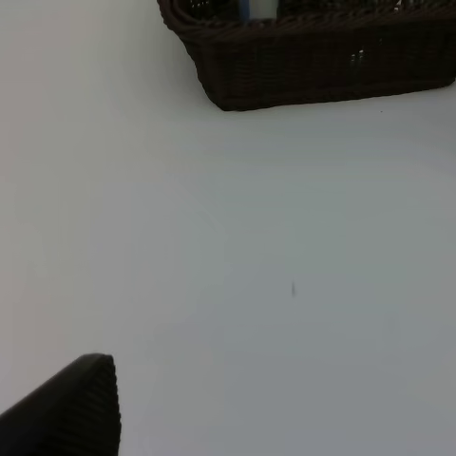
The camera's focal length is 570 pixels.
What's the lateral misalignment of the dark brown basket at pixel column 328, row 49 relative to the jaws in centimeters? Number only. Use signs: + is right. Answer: 3.1
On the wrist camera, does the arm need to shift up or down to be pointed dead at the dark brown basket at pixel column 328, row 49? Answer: up
